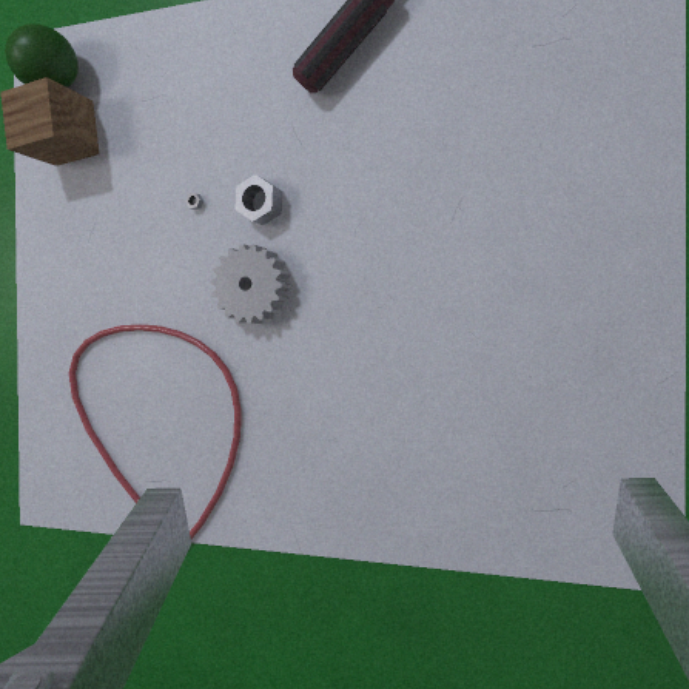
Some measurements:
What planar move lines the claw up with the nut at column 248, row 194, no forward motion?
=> It needs 0.095m left and 0.044m up.
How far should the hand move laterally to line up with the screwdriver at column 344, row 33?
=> About 0.030m left, I think.
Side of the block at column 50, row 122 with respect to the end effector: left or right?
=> My answer: left.
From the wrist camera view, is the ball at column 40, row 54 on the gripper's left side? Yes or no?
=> yes
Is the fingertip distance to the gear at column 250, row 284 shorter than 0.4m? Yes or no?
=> yes
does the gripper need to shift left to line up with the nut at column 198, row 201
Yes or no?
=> yes
